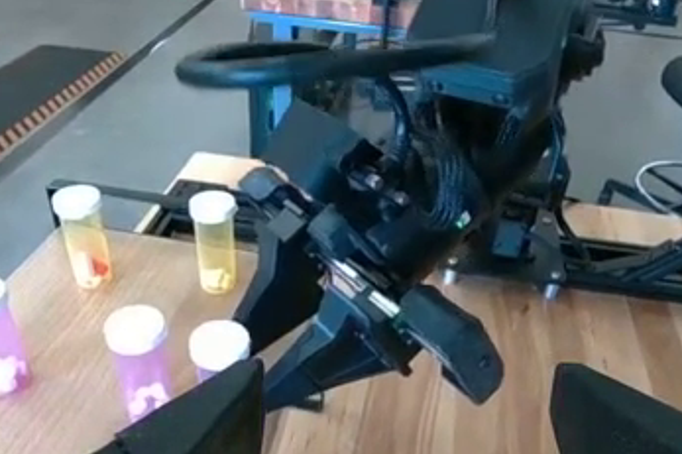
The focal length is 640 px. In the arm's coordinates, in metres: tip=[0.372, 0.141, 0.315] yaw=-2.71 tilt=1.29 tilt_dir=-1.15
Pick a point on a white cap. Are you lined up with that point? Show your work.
White cap: pixel (134, 329)
Spot straight below the gripper: below the image
Error right in the image ≈ -0.109 m
Error up in the image ≈ 0.144 m
Image right, in the arm's axes = (cos(yaw), sin(yaw)) = (cos(-2.71), sin(-2.71)) = (-0.908, -0.418)
Image up, in the arm's axes = (-sin(yaw), cos(yaw)) = (0.418, -0.908)
Move = error right × image right + error up × image up = -0.109 × (-0.908, -0.418) + 0.144 × (0.418, -0.908) = (0.159, -0.085) m
Target = tip + move = (0.372, 0.141) + (0.159, -0.085) = (0.531, 0.056) m
Distance to move = √(0.159² + (-0.085)²) = 0.180 m
Lined up (within 0.02 m)? 0.180 ≥ 0.02, so no
